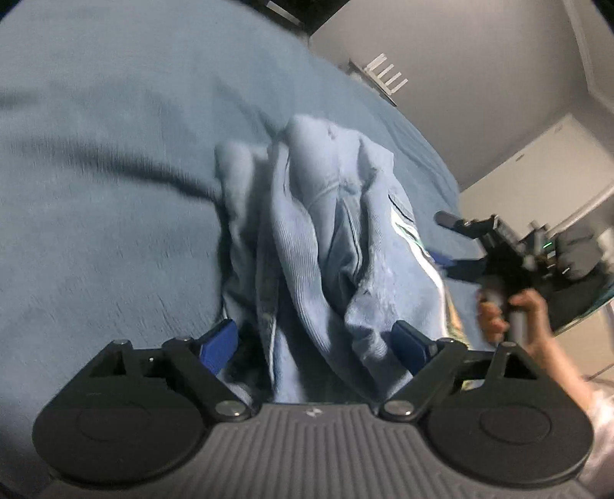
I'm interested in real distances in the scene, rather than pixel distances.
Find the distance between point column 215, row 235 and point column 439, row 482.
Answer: Looks like 22.7 cm.
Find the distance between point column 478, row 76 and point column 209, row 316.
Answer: Looks like 222.1 cm.
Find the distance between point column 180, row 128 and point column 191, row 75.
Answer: Looks like 9.0 cm.
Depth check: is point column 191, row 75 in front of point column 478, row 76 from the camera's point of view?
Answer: Yes
